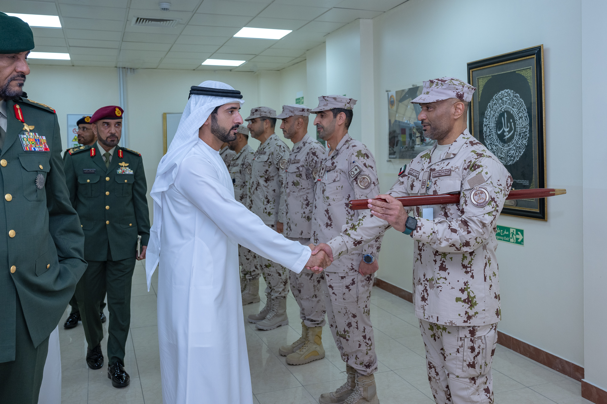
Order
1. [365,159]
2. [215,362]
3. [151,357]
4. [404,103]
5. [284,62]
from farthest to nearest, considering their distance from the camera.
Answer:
[284,62]
[404,103]
[151,357]
[365,159]
[215,362]

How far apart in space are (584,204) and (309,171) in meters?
2.03

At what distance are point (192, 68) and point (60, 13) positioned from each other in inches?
156

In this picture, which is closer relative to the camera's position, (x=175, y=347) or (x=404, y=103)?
(x=175, y=347)

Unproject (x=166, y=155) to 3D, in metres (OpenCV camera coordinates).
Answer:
(-0.66, -0.23, 2.24)

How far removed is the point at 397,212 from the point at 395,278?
145 inches

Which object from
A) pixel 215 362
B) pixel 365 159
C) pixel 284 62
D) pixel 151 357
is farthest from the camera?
pixel 284 62

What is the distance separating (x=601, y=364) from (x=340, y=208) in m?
1.86

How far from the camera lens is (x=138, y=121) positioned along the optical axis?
362 inches

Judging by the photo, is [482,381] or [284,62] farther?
[284,62]

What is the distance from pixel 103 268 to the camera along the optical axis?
3455 mm

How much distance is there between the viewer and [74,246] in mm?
1735

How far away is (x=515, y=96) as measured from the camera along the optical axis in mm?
3654

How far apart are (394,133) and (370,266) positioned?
111 inches

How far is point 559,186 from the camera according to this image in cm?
335

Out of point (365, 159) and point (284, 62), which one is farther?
point (284, 62)

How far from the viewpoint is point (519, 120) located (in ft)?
11.9

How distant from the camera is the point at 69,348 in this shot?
4082mm

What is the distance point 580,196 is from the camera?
3191mm

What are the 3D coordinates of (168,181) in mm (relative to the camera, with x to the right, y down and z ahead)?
(-615, -96, 2119)

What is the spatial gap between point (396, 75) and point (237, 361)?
13.8 feet

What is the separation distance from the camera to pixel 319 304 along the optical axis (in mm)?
3795

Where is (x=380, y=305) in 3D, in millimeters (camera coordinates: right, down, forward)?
(864, 1154, 5195)
